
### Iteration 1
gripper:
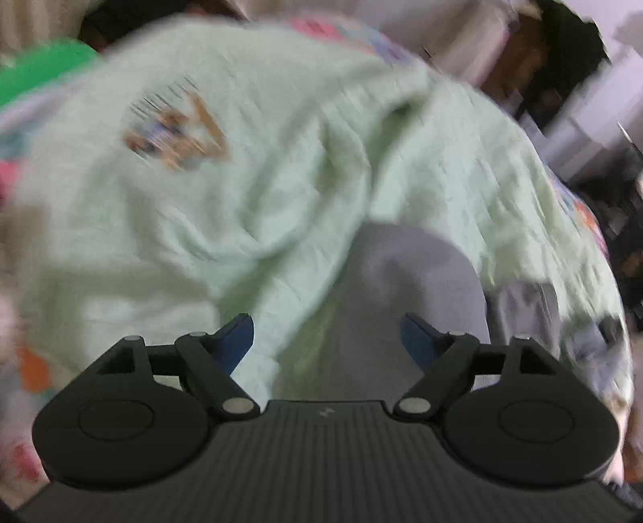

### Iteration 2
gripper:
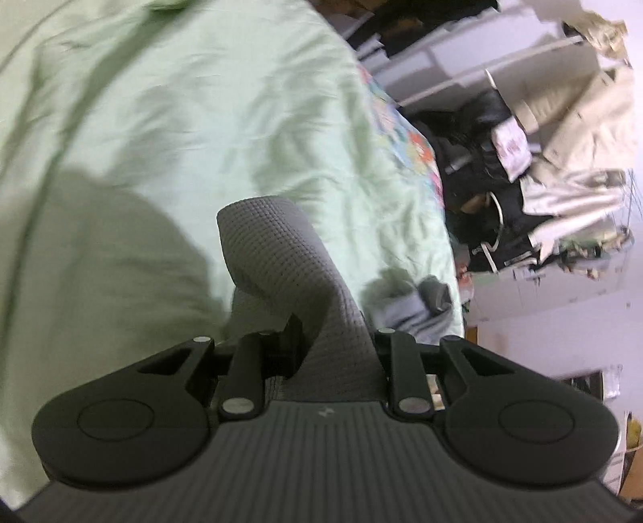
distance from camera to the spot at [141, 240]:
21.4 cm.
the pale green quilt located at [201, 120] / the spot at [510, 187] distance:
147.3 cm.
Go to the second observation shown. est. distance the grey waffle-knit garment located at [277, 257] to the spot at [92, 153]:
21.4 cm.
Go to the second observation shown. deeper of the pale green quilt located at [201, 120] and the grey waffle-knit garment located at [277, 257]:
The pale green quilt.
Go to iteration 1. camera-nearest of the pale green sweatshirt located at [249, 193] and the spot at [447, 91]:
The pale green sweatshirt located at [249, 193].
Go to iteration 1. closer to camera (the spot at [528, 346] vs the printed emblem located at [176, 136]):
The spot at [528, 346].
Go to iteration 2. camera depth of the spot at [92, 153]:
18.9 cm.
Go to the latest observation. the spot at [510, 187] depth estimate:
128.0 cm.
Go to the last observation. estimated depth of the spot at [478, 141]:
115.2 cm.
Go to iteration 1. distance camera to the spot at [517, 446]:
4.2 cm.
